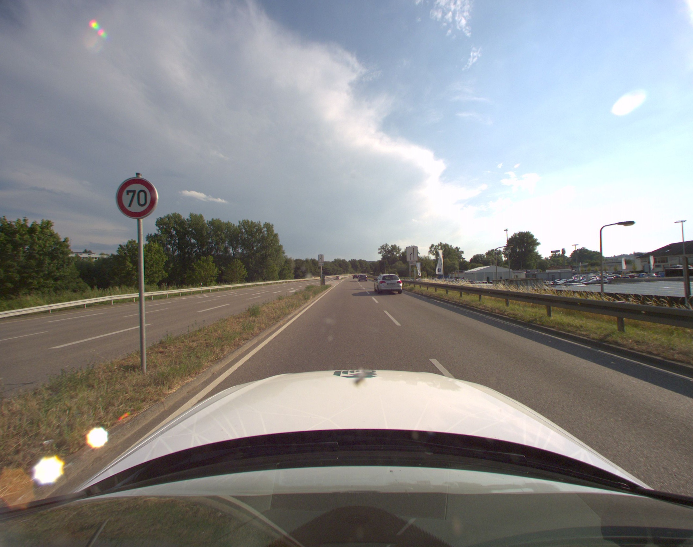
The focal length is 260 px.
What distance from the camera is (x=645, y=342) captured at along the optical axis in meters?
4.70

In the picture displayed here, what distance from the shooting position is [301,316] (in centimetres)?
933

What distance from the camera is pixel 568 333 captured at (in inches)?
230

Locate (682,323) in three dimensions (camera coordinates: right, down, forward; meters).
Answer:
(5.43, 0.83, 4.25)

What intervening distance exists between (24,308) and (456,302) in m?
28.0

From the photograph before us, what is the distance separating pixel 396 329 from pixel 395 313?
2901 mm

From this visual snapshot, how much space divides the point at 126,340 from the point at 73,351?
3.21ft

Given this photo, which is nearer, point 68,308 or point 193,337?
point 193,337

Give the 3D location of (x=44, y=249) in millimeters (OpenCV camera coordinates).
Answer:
(-30636, -2191, 25878)

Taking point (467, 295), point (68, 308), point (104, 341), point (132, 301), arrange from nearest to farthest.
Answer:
1. point (104, 341)
2. point (467, 295)
3. point (68, 308)
4. point (132, 301)

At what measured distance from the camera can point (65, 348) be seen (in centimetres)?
622

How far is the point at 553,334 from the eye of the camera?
618 centimetres

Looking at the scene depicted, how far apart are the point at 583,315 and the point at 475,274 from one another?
7454 cm

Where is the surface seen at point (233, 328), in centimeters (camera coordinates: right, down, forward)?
(-286, 137, 632)

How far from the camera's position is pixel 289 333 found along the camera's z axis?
675cm

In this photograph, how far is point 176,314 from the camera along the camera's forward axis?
12.1m

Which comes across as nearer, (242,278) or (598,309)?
(598,309)

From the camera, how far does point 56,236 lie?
28.2 metres

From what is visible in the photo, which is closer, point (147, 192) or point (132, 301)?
point (147, 192)

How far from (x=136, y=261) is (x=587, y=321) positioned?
4963cm

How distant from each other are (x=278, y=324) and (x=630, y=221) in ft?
55.5

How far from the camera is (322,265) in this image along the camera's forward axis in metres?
29.0

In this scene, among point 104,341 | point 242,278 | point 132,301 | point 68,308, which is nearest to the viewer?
point 104,341
